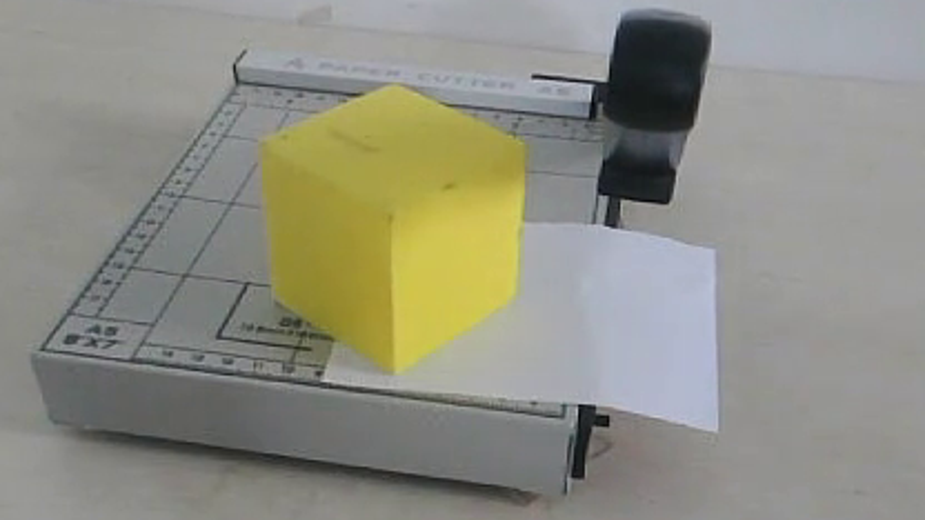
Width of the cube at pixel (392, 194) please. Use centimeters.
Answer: 8.3cm
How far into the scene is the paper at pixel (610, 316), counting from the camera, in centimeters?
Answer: 38.1cm
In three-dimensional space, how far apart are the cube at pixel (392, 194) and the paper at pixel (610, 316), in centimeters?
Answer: 9.8cm
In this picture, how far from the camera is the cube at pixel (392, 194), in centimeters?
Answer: 32.2cm
